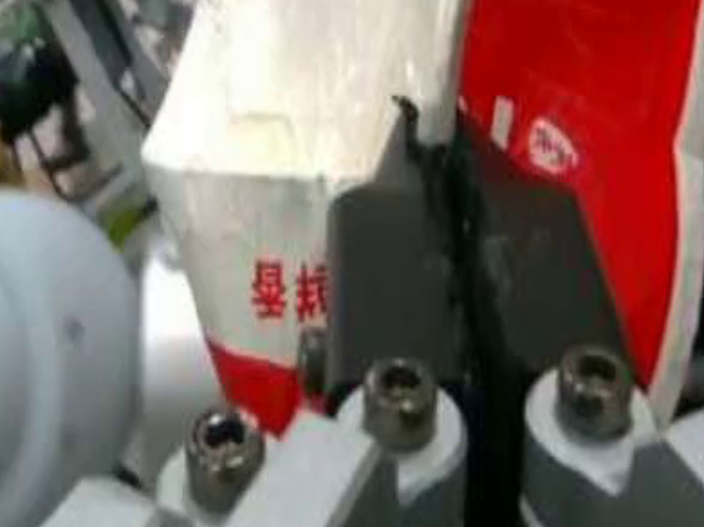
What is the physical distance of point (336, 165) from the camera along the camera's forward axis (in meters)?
0.148

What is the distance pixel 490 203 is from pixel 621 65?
52mm

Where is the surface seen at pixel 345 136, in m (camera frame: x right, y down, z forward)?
(-0.001, -0.016, 0.148)

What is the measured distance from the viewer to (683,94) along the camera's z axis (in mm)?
154

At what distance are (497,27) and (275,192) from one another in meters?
0.044

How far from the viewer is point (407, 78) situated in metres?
0.138

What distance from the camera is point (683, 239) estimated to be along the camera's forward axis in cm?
15.0

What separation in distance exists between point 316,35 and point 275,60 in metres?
0.010

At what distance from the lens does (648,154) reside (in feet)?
0.503

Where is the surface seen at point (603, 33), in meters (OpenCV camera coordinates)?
(0.044, -0.031, 0.154)

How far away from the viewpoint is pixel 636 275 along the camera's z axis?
0.148 meters

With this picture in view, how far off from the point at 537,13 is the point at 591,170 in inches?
0.89

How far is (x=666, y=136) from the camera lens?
0.154m

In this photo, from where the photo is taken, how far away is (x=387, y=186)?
0.121m

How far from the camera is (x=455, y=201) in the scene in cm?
12.4

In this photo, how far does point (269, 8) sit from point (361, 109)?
0.032 m

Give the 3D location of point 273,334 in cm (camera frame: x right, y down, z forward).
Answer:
(-1.4, 0.9, 15.9)
